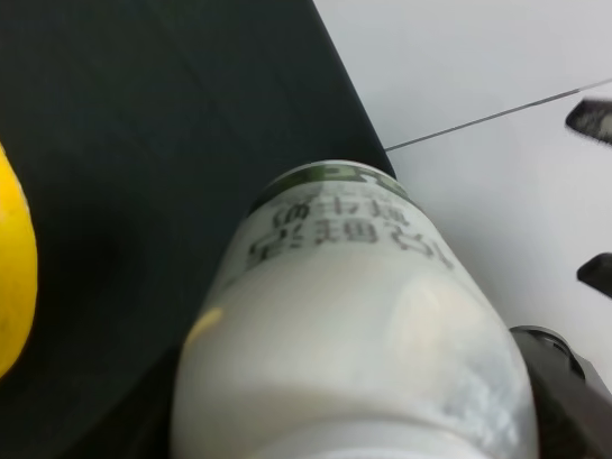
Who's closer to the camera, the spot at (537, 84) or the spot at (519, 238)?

the spot at (537, 84)

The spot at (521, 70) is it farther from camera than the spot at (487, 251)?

no

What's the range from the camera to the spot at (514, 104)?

60.8 centimetres

